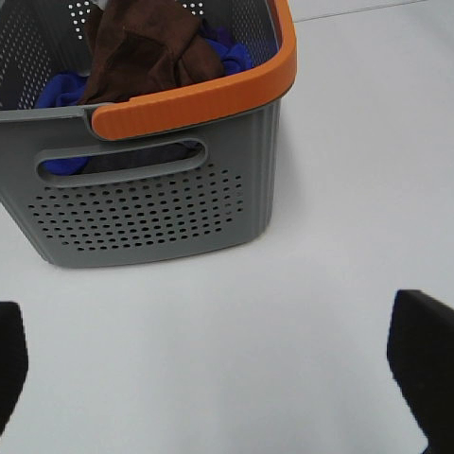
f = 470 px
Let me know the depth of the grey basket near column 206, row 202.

around 379 mm

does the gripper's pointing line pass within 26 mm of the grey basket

no

